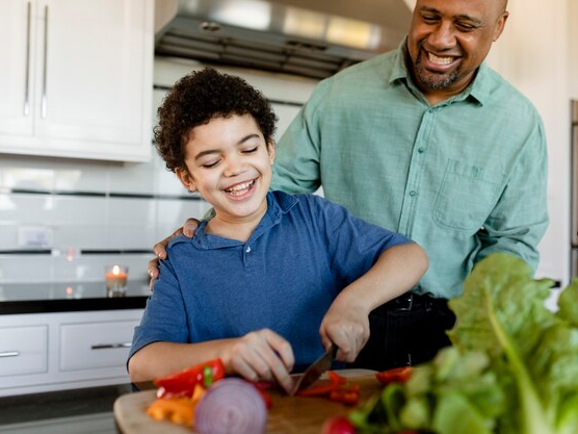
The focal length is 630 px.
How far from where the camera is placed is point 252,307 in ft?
3.48

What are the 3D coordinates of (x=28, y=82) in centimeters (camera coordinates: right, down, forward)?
(-92, -47, 221)

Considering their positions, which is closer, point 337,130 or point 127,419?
point 127,419

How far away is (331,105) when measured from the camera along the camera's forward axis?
1476 millimetres

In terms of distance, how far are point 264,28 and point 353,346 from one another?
5.43 ft

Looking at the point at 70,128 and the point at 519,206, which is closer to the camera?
the point at 519,206

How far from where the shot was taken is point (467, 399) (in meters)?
0.45

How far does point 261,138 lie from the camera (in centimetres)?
110

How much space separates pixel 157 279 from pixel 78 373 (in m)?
1.17

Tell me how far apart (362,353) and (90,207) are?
5.21 ft

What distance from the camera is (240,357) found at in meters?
0.80

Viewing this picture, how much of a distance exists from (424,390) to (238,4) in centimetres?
195

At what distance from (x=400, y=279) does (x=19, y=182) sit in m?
1.88

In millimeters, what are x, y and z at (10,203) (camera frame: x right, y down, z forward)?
(-1073, -52, 2428)

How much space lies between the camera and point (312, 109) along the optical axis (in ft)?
4.92

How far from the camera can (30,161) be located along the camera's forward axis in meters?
2.46

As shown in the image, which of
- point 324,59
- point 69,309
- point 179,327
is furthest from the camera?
point 324,59

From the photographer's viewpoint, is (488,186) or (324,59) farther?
(324,59)

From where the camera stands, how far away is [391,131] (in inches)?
56.2

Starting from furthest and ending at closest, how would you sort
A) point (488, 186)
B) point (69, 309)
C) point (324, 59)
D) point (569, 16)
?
point (569, 16) > point (324, 59) > point (69, 309) > point (488, 186)

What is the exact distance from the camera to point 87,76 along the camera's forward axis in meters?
2.31

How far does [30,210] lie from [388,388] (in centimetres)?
226

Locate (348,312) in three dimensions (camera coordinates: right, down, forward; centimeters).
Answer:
(9, 14, 91)
